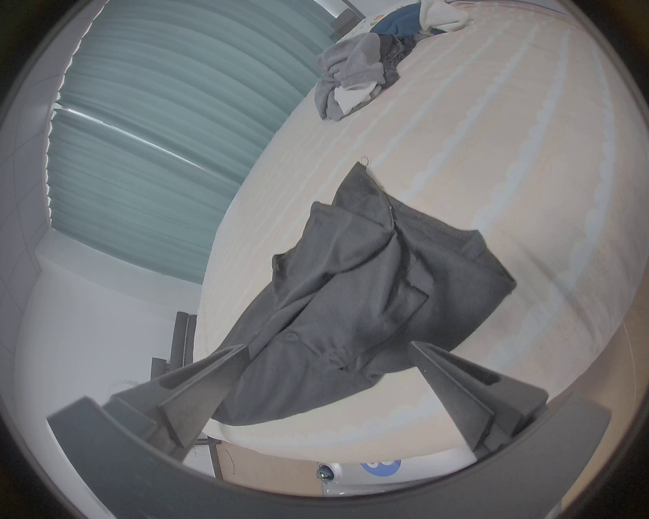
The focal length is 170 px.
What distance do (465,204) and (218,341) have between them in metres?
0.61

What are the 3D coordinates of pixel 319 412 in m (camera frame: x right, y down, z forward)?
(-0.005, 0.161, 0.149)

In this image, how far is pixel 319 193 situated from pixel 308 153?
18.6 centimetres

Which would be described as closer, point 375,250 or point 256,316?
point 375,250

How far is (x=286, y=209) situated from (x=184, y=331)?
7.784 ft

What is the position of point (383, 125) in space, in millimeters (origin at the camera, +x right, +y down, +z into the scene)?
(91, -208, 223)

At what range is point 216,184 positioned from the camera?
142.8 cm

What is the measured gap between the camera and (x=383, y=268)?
0.14 m

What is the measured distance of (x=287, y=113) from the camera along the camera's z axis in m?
1.18

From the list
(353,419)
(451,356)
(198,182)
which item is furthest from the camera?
(198,182)

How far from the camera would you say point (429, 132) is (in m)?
0.16

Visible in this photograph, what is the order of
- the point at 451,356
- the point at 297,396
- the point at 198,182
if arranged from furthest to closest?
the point at 198,182 → the point at 297,396 → the point at 451,356

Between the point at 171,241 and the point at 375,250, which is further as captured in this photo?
the point at 171,241

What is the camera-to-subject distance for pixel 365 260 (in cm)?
15.9

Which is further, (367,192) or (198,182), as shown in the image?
(198,182)

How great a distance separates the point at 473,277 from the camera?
94 millimetres

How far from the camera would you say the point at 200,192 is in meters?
1.42

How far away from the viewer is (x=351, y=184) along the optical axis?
20.5 cm

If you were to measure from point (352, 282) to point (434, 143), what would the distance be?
0.587 feet

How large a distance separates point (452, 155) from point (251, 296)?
1.331 feet

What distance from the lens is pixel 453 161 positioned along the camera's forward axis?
0.13 metres

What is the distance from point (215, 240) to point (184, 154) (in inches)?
33.70

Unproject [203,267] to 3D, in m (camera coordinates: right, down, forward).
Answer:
(-1.634, 0.105, 2.098)
